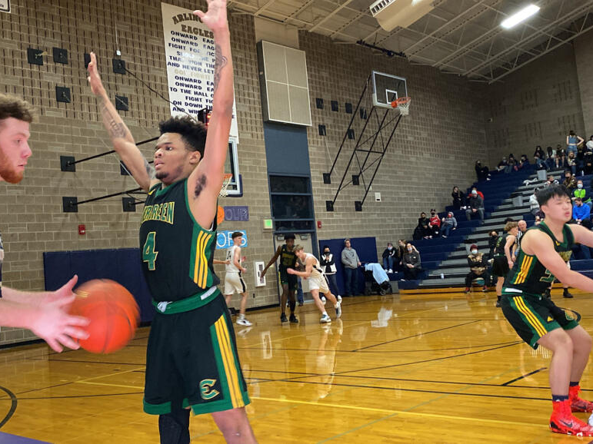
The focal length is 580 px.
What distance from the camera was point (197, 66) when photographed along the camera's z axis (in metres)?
15.2

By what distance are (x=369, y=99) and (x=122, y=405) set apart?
16.8 meters

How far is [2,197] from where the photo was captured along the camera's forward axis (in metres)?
11.1

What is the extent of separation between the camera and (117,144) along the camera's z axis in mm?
3163

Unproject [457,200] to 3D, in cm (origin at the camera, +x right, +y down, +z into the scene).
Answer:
(611, -81, 2253)

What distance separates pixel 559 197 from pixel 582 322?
18.0ft

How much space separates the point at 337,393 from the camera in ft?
17.2

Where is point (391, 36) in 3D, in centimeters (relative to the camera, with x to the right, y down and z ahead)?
(328, -642, 2029)

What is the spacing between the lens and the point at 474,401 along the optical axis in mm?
4623

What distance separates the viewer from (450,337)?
824 cm

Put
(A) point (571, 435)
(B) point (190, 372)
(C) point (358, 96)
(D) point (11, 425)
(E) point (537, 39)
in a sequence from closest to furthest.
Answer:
(B) point (190, 372), (A) point (571, 435), (D) point (11, 425), (C) point (358, 96), (E) point (537, 39)

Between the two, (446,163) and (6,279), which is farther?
(446,163)

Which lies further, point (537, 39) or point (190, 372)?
point (537, 39)

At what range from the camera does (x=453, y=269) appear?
18.8m

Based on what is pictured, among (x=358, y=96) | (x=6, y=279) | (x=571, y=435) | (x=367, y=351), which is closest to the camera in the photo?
(x=571, y=435)

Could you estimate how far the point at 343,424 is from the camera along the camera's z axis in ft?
13.8

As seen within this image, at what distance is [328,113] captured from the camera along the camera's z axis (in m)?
19.0

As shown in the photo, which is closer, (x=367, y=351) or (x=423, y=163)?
(x=367, y=351)

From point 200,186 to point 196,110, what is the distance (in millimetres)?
12895

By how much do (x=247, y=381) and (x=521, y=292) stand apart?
3.00 meters

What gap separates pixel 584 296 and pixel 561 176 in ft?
31.6

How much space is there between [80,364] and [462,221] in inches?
644

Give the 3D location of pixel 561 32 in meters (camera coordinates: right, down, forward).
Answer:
(10.46, -7.51, 23.65)
